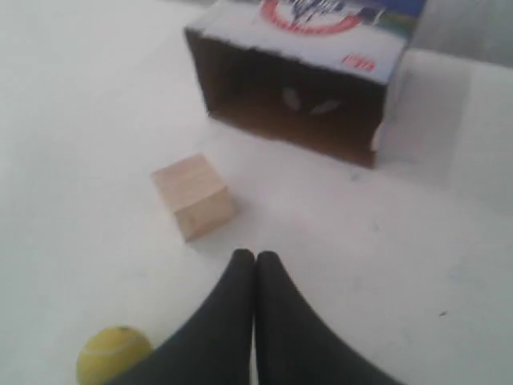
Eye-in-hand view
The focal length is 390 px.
> Out of the yellow tennis ball @ (x=116, y=348) and the light wooden cube @ (x=195, y=192), which is closer to the end effector? Tell me briefly.
The yellow tennis ball is the closer one.
> How far do the fingertips need to slide left or right to match up with the cardboard box @ (x=335, y=64)? Tell me briefly.
8.4 cm to the right, more or less.
> Teleop check — nudging the hand 50 cm forward, would it still be short of the cardboard box @ (x=335, y=64)?
No
